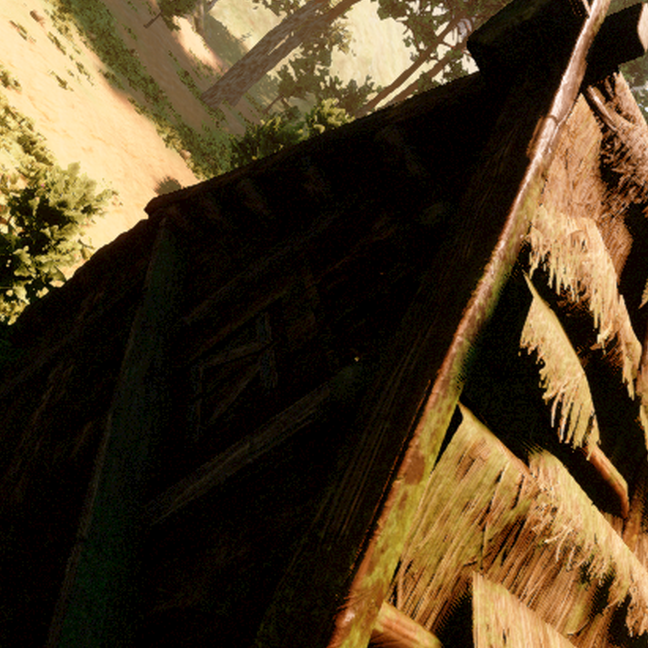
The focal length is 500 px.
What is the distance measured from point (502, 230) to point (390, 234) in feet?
5.21

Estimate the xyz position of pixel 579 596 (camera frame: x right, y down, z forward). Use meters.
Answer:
(1.16, 1.22, 2.55)

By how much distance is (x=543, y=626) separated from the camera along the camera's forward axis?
2.37 m

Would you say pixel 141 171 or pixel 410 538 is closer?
pixel 410 538

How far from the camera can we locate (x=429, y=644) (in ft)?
6.53

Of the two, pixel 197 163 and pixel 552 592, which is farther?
pixel 197 163

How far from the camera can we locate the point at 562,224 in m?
2.65

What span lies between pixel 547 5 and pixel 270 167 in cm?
293

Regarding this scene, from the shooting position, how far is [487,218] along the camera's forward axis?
2414 mm

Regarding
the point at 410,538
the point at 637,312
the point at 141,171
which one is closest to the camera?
the point at 410,538

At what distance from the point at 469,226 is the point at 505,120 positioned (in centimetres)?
81

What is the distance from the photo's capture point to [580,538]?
247 centimetres

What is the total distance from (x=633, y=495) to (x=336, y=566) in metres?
2.44

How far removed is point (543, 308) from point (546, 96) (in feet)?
4.07

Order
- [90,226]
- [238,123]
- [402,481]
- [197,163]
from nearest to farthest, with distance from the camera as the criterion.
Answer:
1. [402,481]
2. [90,226]
3. [197,163]
4. [238,123]

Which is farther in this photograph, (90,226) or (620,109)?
(90,226)

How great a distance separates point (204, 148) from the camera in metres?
23.1

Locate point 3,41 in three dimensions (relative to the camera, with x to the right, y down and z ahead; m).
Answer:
(-8.06, -7.12, 11.50)

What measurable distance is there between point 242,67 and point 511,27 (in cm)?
2544

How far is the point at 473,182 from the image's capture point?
8.68 ft

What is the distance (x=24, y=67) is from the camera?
1158 centimetres

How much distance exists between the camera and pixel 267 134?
50.7 feet

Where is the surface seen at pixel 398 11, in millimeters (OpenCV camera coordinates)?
(4604, -19540, 29660)
